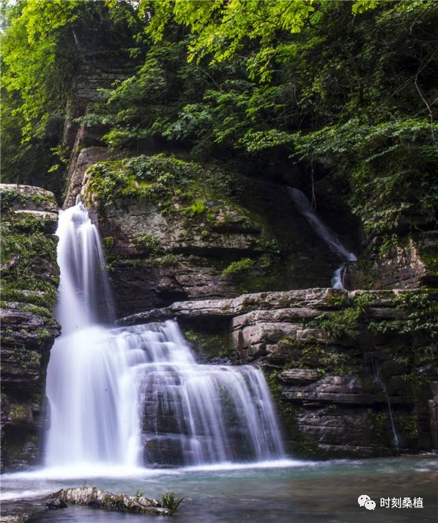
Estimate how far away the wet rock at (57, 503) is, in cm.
505.9
